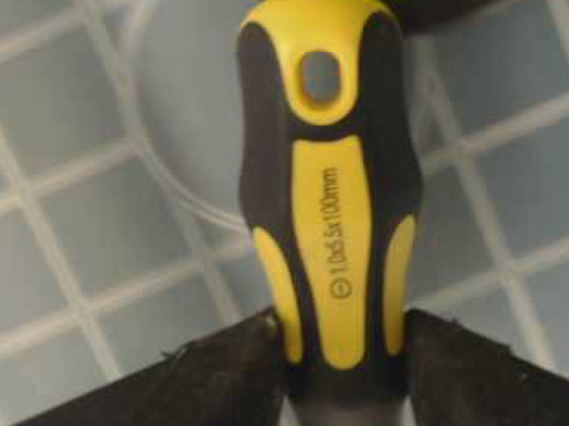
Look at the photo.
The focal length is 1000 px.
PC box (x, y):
not in view
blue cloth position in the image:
not in this picture
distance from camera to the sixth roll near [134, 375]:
not in this picture
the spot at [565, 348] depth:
18.8 cm
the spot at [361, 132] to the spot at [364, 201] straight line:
0.9 cm
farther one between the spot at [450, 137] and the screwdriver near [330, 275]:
the spot at [450, 137]
